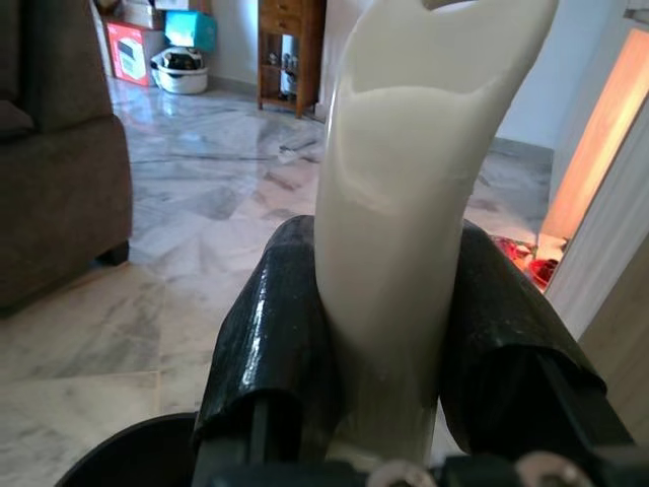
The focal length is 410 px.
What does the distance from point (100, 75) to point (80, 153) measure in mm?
189

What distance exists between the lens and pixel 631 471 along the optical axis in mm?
100

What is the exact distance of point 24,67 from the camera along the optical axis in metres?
0.845

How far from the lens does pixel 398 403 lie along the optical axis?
6.7 cm

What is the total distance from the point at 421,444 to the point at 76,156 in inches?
42.10

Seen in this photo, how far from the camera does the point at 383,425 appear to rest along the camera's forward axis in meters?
0.069

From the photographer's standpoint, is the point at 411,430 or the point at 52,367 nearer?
the point at 411,430

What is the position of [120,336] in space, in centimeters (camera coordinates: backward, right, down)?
(-101.8, -50.9, 23.9)

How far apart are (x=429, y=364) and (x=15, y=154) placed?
1.022m

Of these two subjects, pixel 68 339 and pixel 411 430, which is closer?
pixel 411 430

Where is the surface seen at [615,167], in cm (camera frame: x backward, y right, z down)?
(-90.1, 63.4, -15.7)

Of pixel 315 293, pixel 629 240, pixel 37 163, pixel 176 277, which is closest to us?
pixel 315 293

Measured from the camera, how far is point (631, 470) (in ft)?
0.327

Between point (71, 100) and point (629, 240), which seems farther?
point (71, 100)

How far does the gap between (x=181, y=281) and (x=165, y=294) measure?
64 mm

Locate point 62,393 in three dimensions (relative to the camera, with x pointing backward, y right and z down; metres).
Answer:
(-0.889, -0.569, 0.332)

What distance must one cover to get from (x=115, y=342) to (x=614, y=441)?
1109mm

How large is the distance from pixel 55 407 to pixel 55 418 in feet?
0.081

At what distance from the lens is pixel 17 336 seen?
993 mm

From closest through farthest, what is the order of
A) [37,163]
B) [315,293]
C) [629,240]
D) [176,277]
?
[315,293] < [629,240] < [37,163] < [176,277]

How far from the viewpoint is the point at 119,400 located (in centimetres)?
88.2

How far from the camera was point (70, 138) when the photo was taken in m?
0.922

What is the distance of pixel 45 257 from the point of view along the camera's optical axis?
971mm
